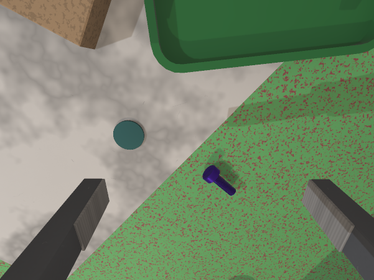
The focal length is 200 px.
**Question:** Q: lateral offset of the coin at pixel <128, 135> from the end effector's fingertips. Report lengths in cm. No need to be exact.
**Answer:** 6 left

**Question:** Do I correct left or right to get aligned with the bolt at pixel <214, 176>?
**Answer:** right

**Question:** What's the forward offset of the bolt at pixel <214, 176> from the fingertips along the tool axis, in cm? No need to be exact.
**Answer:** 6

